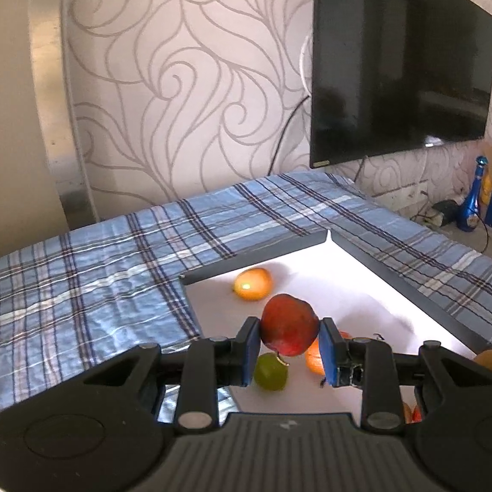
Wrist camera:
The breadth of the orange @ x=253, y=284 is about 4 centimeters.
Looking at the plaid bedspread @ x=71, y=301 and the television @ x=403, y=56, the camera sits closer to the plaid bedspread.
